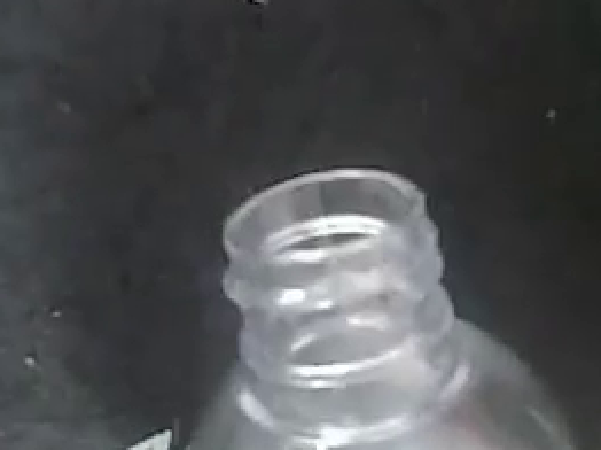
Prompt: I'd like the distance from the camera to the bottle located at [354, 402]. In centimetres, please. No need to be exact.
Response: Roughly 11 centimeters.

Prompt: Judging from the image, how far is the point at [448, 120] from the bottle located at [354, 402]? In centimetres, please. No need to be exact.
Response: Roughly 3 centimeters.

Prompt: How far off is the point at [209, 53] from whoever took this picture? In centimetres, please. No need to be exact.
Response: Roughly 10 centimeters.

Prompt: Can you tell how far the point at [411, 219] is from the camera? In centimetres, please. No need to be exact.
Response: Roughly 11 centimeters.

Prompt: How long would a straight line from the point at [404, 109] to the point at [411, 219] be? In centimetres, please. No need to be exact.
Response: Roughly 1 centimeter.

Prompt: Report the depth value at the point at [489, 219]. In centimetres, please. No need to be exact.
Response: Roughly 12 centimeters.

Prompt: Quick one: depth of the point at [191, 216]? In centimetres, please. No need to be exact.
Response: Roughly 11 centimeters.

